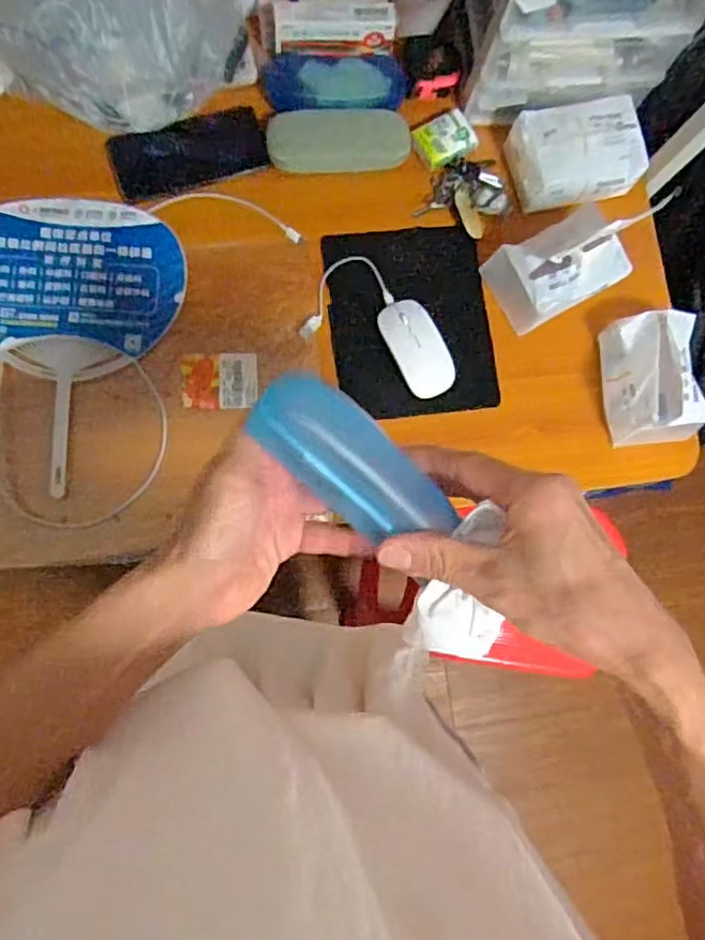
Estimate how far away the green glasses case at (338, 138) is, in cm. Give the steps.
Edges: (266, 141), (412, 141)
Actual size ~ 16.1 cm
Apparent size = 412 - 266 = 146 px
Focal length ~ 620 px
Distance from the camera = focal length * actual size / apparent size = 620 * 16.1 / 146 = 68.4 cm
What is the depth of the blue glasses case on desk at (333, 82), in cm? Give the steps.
Edges: (260, 83), (407, 79)
Actual size ~ 16.5 cm
Apparent size = sqrt((407 - 260)**2 + (83 - 79)**2) = 147 px
Distance from the camera = focal length * actual size / apparent size = 620 * 16.5 / 147 = 69.6 cm
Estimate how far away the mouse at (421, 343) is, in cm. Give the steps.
Edges: (393, 300), (442, 394)
Actual size ~ 11.6 cm
Apparent size = sqrt((442 - 393)**2 + (394 - 300)**2) = 106 px
Distance from the camera = focal length * actual size / apparent size = 620 * 11.6 / 106 = 67.8 cm
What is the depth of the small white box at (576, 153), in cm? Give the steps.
Edges: (507, 165), (644, 141)
Actual size ~ 15.8 cm
Apparent size = sqrt((644 - 507)**2 + (165 - 141)**2) = 139 px
Distance from the camera = focal length * actual size / apparent size = 620 * 15.8 / 139 = 70.5 cm
